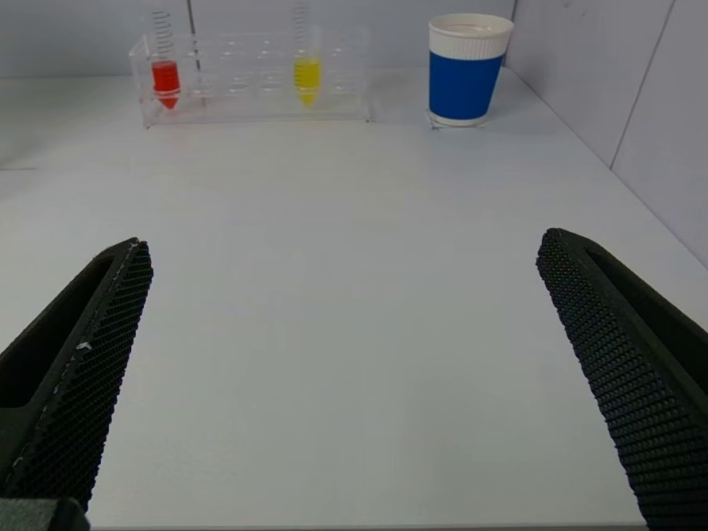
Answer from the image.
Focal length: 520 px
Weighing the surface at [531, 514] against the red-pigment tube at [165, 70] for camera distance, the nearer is the surface at [531, 514].
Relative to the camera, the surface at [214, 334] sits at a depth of thirty centimetres.
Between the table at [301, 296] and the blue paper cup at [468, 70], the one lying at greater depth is the blue paper cup.
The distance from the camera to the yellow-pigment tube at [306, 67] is fifty-one centimetres.
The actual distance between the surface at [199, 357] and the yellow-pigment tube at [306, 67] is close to thirty-four centimetres.
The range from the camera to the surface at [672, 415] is eight centimetres.
